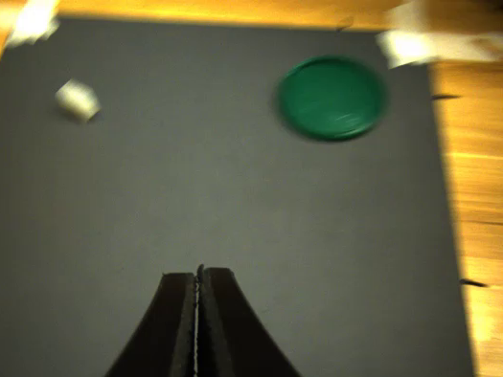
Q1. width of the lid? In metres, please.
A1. 0.09 metres

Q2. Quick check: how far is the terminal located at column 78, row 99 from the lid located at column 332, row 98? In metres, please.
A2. 0.21 metres

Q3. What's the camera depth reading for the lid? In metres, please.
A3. 0.47 metres

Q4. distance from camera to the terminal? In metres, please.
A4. 0.48 metres

